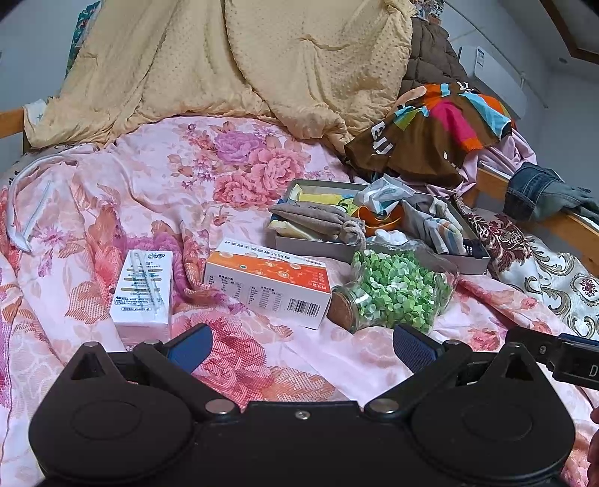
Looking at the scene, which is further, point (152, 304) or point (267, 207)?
point (267, 207)

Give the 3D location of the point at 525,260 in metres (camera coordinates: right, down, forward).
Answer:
(0.391, 0.004, 0.377)

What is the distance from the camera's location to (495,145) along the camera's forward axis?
1.935 feet

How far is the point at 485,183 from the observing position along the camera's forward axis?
0.60m

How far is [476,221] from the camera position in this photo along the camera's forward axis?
49.1 centimetres

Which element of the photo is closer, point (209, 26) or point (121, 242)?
point (121, 242)

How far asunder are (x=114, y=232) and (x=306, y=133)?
1.938 feet

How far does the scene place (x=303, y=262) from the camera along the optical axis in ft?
1.06

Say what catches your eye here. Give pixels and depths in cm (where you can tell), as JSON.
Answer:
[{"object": "floral bedsheet", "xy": [157, 180], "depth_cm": 49.2}, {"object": "grey box", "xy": [324, 248], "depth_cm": 40.1}, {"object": "glass jar", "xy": [397, 296]}, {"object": "yellow quilt", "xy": [232, 56], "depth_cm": 73.7}, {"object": "milk carton", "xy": [144, 290], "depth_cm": 21.8}]

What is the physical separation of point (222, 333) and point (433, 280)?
24.9 centimetres

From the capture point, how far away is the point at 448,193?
603mm

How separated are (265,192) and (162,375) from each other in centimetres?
58.1

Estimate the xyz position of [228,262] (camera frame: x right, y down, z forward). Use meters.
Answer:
(-0.074, 0.004, 0.270)

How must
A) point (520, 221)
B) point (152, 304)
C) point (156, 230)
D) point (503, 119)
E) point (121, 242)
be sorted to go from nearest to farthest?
point (152, 304)
point (121, 242)
point (156, 230)
point (520, 221)
point (503, 119)

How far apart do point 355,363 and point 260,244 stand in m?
0.24

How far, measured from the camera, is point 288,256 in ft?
1.07

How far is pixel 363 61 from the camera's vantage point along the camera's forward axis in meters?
0.75

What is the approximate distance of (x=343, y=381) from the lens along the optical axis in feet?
0.75
